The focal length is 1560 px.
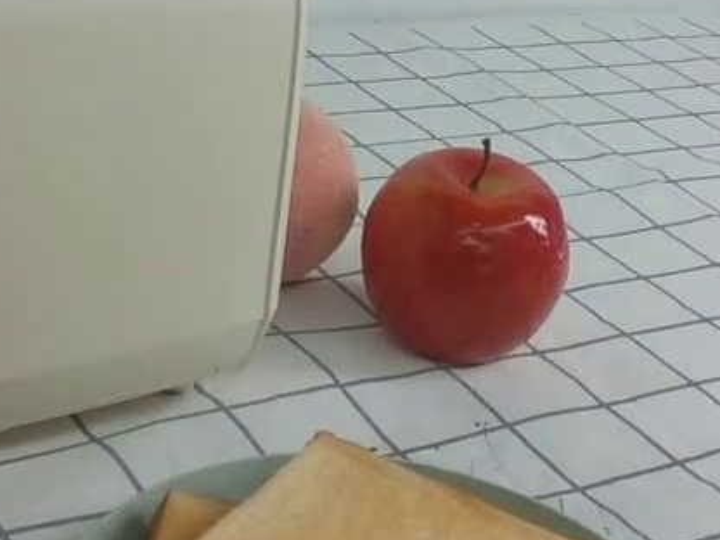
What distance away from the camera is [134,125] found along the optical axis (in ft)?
1.478

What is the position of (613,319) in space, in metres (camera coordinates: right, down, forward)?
(0.107, 0.021, 0.663)

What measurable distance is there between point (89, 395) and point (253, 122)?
10.0cm

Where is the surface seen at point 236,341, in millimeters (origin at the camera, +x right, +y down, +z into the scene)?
(-41, 24, 515)

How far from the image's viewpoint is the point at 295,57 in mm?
485

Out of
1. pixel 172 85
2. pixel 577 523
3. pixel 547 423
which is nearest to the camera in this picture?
pixel 172 85

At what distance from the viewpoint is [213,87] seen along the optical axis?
46.5 cm

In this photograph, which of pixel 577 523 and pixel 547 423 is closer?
pixel 577 523

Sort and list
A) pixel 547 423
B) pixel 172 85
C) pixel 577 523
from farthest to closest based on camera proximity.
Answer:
pixel 547 423, pixel 577 523, pixel 172 85

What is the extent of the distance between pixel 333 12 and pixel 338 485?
1.963ft

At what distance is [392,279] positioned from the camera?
0.584 m

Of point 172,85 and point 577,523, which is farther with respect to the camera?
point 577,523

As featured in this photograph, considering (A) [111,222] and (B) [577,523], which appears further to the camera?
(B) [577,523]

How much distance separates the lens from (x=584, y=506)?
1.729 feet

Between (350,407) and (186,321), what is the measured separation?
89mm

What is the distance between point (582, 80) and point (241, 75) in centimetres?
52.8

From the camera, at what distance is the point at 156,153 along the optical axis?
1.509 ft

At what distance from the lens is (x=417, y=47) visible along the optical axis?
0.965 meters

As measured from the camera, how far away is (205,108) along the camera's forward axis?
1.527 feet

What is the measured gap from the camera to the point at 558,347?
63.1 cm

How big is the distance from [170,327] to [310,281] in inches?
6.37

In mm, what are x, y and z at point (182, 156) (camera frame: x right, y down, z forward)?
(-53, -34, 467)

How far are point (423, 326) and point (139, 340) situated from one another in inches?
5.35
